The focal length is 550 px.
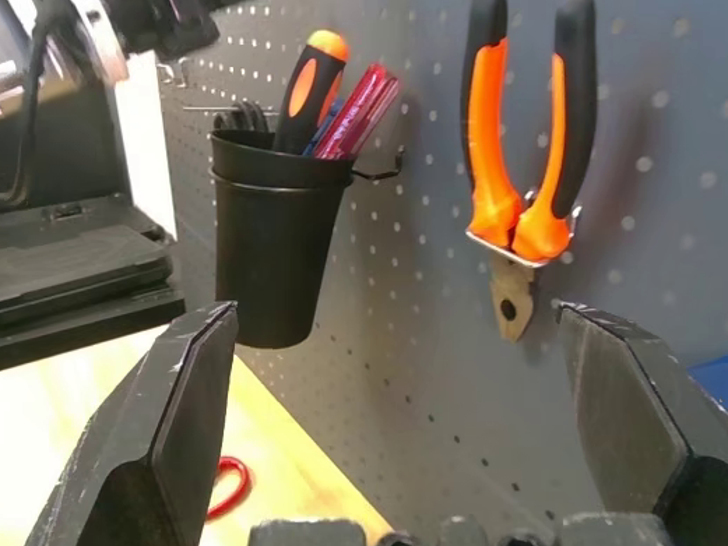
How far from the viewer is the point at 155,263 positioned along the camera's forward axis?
1.050 m

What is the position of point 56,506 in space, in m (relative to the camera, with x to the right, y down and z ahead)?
(-0.039, 0.030, 0.068)

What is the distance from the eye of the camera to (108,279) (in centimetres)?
99.6

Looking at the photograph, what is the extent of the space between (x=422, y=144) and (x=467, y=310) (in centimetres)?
10.0

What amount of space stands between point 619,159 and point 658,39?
0.046 metres

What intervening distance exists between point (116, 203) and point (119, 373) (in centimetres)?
103.4

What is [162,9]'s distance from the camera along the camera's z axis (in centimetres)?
24.6

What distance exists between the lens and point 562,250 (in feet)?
0.780

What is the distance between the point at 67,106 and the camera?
147.4cm

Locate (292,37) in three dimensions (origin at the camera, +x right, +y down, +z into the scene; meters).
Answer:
(-0.052, -0.174, 0.411)

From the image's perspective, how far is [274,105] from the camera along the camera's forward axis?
1.495ft

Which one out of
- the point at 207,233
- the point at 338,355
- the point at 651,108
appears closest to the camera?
the point at 651,108

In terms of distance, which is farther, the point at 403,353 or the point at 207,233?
the point at 207,233

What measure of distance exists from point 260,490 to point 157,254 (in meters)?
0.694

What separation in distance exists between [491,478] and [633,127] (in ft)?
0.710

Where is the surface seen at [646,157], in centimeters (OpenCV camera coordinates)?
(11.1, -4.6, 22.0)

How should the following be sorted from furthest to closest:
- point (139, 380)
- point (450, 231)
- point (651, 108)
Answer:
point (450, 231), point (651, 108), point (139, 380)

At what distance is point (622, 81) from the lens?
222 millimetres

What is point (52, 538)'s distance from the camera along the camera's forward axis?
0.064 metres

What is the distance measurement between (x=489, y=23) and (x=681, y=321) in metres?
0.139

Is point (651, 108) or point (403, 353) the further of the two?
point (403, 353)

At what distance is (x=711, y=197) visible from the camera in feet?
0.669

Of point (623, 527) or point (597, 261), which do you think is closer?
point (623, 527)
